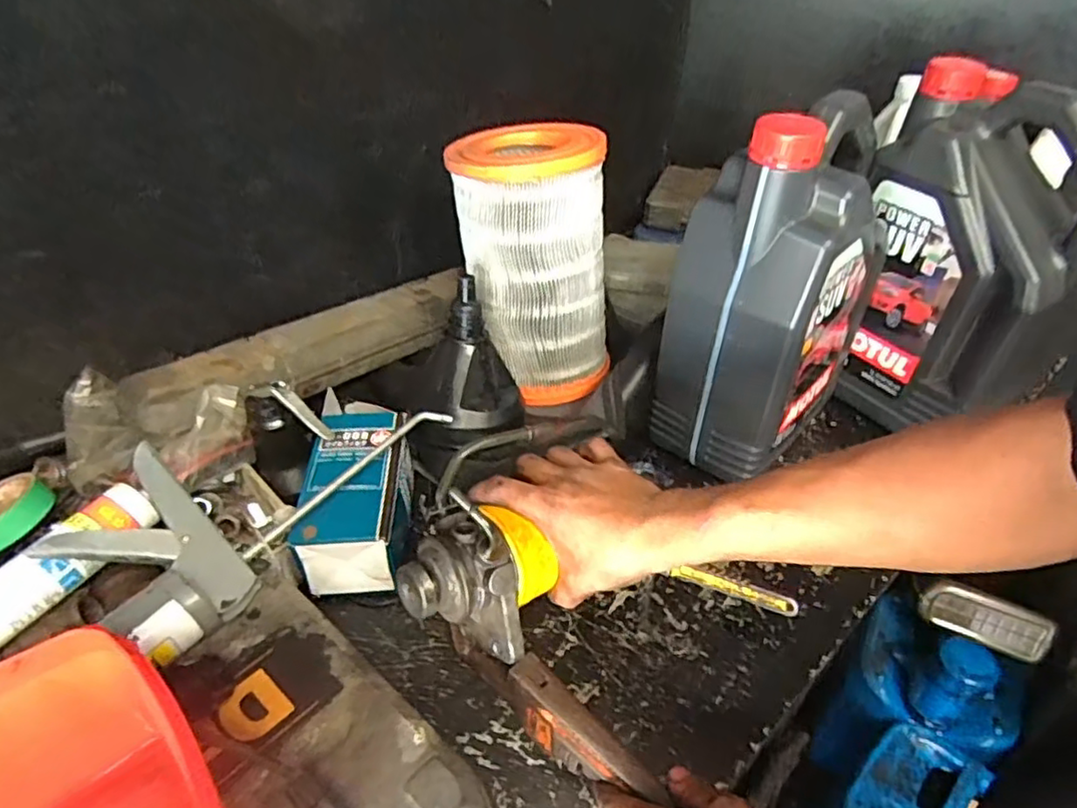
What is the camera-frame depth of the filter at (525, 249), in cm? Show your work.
Edges: (525, 124), (527, 408)
Physical span parallel to the image plane ~ 31.3 cm
Apparent span = sqrt((527 - 525)**2 + (408 - 124)**2) = 284 px
Focal length ~ 650 px
Depth = focal length * physical span / apparent span = 650 * 31.3 / 284 = 71.6 cm
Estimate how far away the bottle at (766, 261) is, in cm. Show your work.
Edges: (845, 90), (702, 471)
Physical span parallel to the image plane ~ 40.6 cm
Apparent span = sqrt((845 - 702)**2 + (471 - 90)**2) = 407 px
Depth = focal length * physical span / apparent span = 650 * 40.6 / 407 = 64.8 cm
